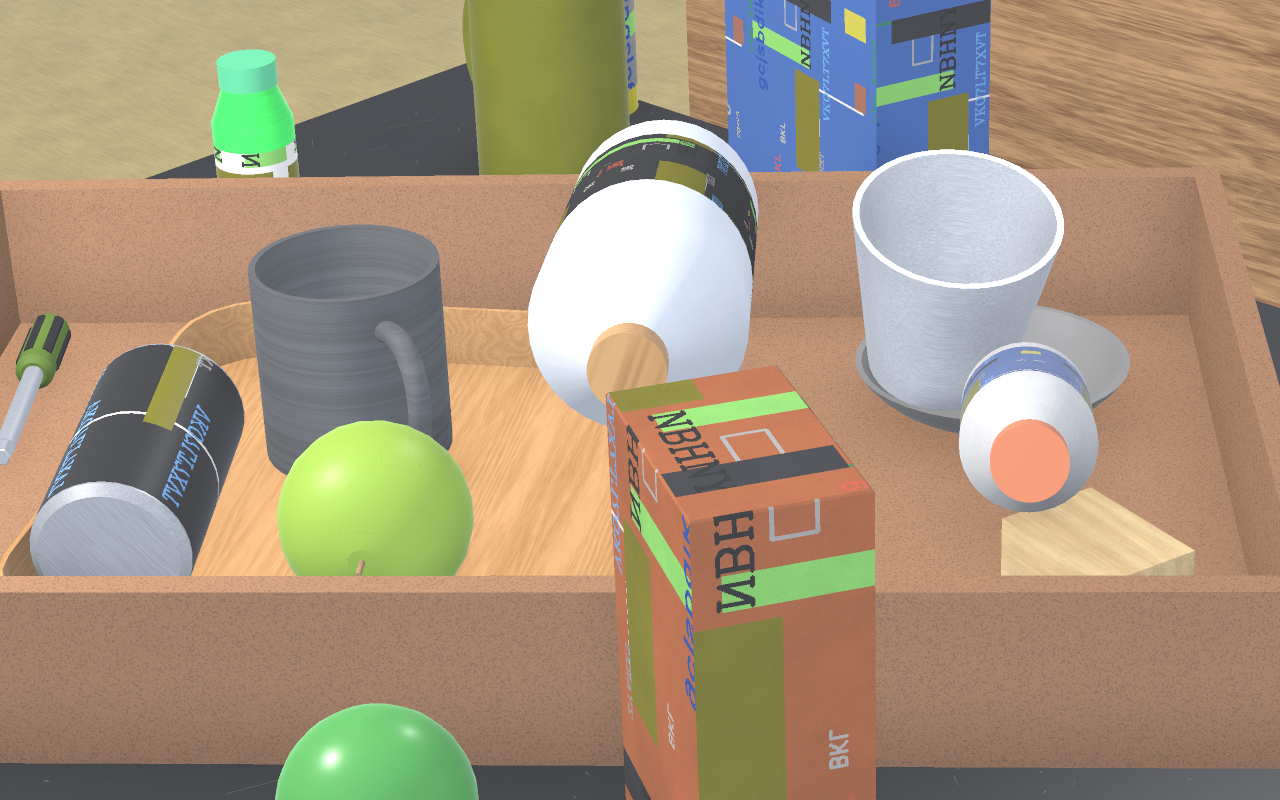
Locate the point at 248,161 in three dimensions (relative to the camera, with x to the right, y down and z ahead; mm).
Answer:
(-199, -121, 1507)

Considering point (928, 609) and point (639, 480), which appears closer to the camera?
point (639, 480)

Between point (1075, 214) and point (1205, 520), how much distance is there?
0.709 feet

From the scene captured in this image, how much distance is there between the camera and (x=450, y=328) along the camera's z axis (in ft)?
4.595

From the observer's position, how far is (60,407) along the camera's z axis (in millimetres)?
1390

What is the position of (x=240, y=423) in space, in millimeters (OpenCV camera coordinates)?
(-172, 10, 1277)

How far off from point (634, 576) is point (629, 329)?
0.426 ft

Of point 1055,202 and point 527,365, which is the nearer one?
point 1055,202

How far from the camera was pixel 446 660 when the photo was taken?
1.091m

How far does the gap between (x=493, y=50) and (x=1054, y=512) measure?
52.2 cm

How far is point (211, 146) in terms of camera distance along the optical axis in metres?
3.381

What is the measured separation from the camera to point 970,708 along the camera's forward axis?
1.085 m

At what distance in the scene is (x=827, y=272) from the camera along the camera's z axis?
4.707ft

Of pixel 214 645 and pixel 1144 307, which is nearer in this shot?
pixel 214 645

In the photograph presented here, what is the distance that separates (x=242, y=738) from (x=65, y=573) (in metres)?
0.126

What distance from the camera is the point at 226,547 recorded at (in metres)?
1.257

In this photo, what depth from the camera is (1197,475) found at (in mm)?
1286
